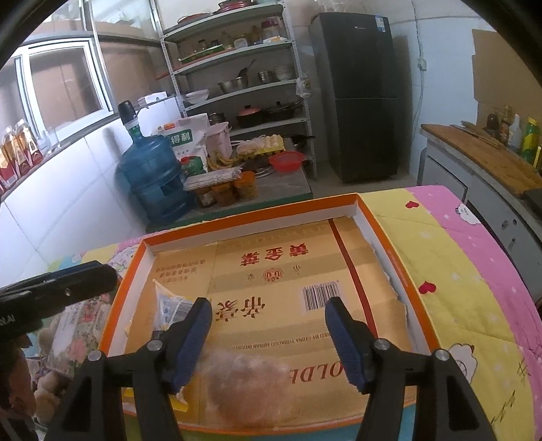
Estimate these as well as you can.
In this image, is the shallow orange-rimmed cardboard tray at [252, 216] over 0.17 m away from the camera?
Yes
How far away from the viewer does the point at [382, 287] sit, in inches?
6.9 in
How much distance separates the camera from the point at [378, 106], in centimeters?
145.0 cm
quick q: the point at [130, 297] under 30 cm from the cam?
Yes
